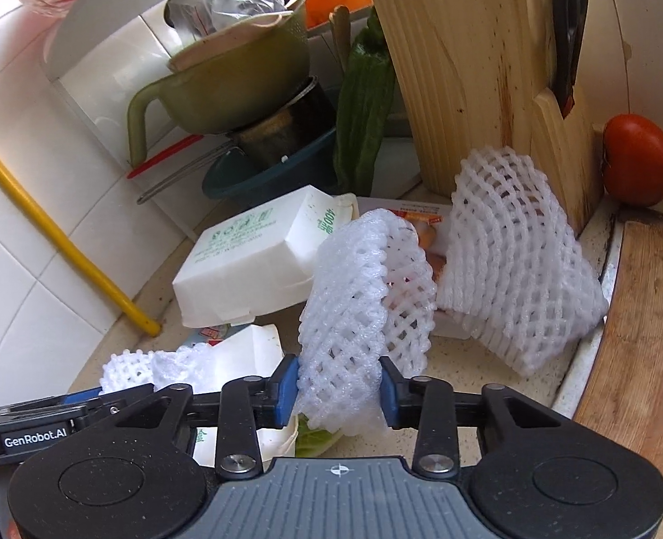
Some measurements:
What's the distance from my viewpoint to the surface at (x=505, y=227)? The camera is 157 mm from the surface at (x=505, y=227).
Which object has the greater depth, the surface at (x=357, y=511) or the surface at (x=189, y=139)? It would be the surface at (x=189, y=139).
Find the distance between the surface at (x=392, y=207) and the camera. The camera is 257 mm from the surface at (x=392, y=207).
Of the surface at (x=236, y=398) and the surface at (x=329, y=192), which lies nearer to the camera? The surface at (x=236, y=398) is nearer.
